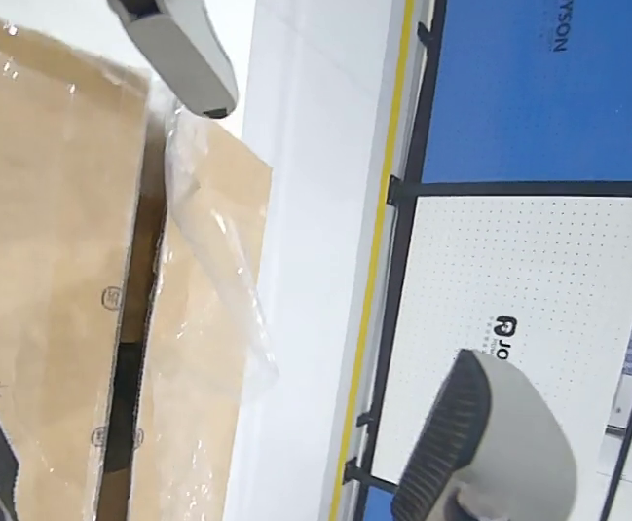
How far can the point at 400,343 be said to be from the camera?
2.43 metres

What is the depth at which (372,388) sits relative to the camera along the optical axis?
99.67 inches

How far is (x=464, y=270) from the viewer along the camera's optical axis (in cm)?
231.3

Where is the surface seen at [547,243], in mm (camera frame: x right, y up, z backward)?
(958, 49, -2161)

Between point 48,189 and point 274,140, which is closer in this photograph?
point 48,189

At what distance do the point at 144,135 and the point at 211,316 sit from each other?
0.11 meters

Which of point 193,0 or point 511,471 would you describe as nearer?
point 511,471

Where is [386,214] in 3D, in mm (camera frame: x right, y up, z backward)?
(320, 195, -2438)

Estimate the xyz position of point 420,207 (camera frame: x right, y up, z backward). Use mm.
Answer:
(481, 226, -2439)

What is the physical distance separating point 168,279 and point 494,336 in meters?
2.21

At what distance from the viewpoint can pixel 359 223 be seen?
2.21m

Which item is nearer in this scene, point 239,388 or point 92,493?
point 92,493

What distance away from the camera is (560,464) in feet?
0.27

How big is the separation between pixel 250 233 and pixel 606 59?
7.539ft

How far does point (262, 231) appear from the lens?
0.30 meters

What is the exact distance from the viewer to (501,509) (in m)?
0.08

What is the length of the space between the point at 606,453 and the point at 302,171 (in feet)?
5.48

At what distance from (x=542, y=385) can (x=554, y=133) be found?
105.8 cm

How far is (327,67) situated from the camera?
1.85 m

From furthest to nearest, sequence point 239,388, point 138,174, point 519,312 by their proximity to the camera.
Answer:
1. point 519,312
2. point 239,388
3. point 138,174

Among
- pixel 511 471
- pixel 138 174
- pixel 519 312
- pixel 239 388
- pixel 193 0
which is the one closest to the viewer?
pixel 511 471

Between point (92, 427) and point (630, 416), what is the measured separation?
2309 millimetres

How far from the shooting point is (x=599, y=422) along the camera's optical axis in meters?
2.00
